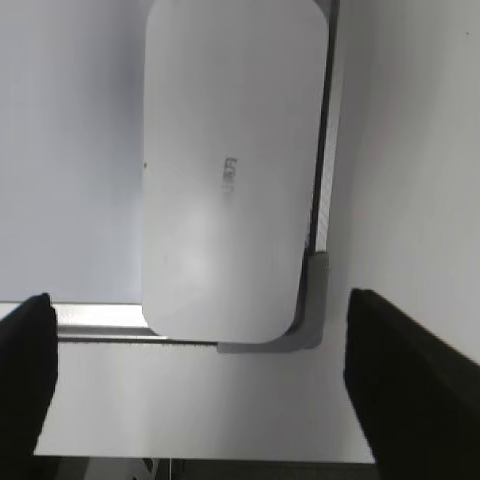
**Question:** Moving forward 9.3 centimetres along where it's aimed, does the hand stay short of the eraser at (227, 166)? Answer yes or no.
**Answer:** no

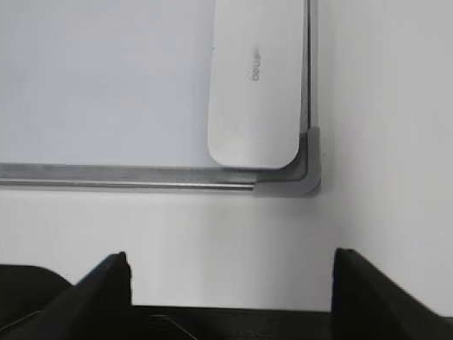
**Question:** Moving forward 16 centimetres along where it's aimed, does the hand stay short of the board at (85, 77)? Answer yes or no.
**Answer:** yes

